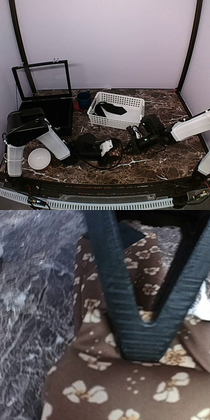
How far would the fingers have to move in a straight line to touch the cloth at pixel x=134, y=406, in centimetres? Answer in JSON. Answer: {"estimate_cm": 3.7}
